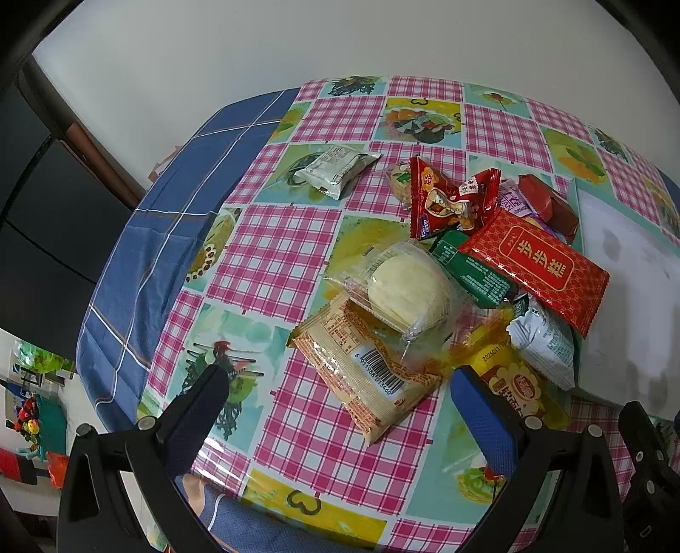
- farthest of the white packet located at [335, 168] and the yellow bread pack located at [514, 391]: the white packet
- farthest of the red candy bag located at [446, 199] and the red rectangular pack located at [535, 264]: the red candy bag
- farthest of the spot at [157, 156] and the beige cracker pack located at [365, 374]: the spot at [157, 156]
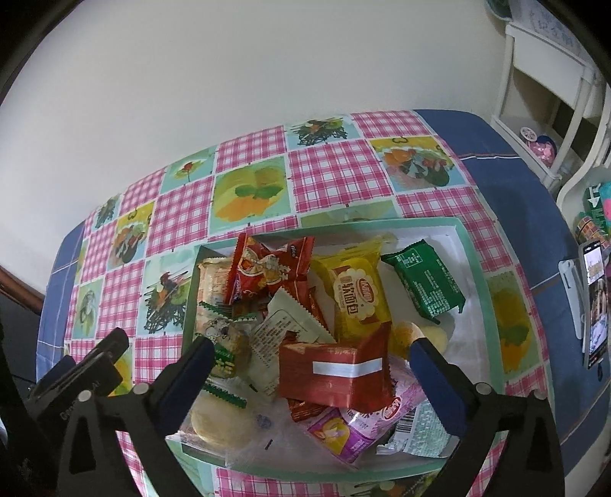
- farthest of the mint-rimmed white tray located at [477, 267] and the spot at [489, 162]: the spot at [489, 162]
- farthest of the red packet located at [267, 271] and the brown packet located at [336, 370]: the red packet
- farthest of the spot at [436, 118] and the spot at [260, 231]: the spot at [436, 118]
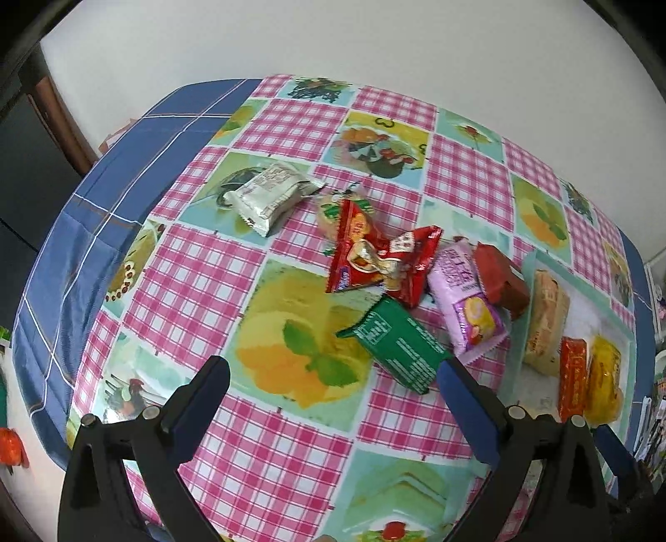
- farthest of the dark red box located at [499, 279] and the checked tablecloth located at [266, 292]: the checked tablecloth
- farthest of the spot at [276, 126] and the spot at [163, 112]: the spot at [163, 112]
- farthest of the spot at [460, 322] and the spot at [465, 419]: the spot at [460, 322]
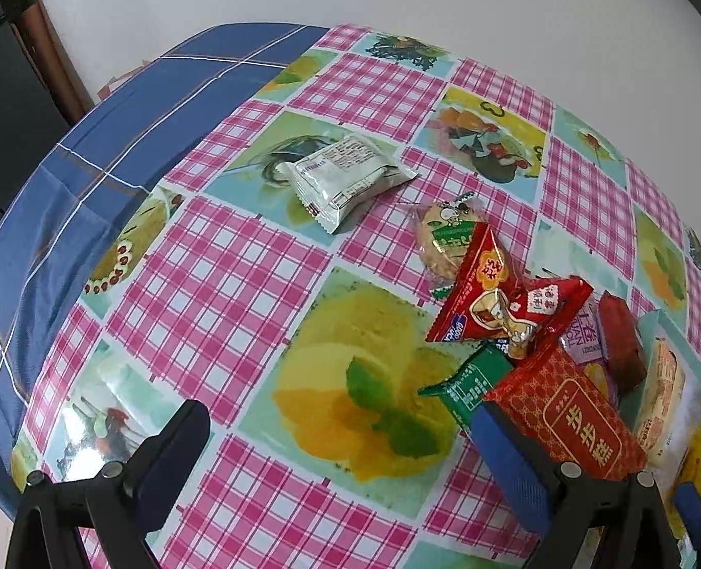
- farthest of the spot at [385, 129] and the table located at [249, 290]: the spot at [385, 129]
- farthest of the spot at [357, 260] and the spot at [480, 122]: the spot at [480, 122]
- farthest of the spot at [206, 514] and the spot at [257, 203]: the spot at [257, 203]
